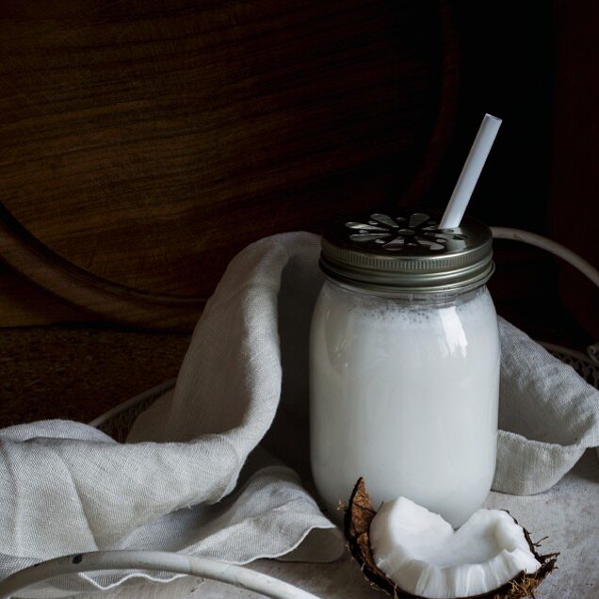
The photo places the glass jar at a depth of 75 cm.
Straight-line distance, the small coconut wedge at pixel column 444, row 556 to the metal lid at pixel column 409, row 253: 13 cm.
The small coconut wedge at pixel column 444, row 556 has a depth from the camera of 75 cm.
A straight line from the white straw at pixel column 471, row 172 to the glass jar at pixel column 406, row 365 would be 9 cm long.
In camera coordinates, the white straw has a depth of 75 cm.
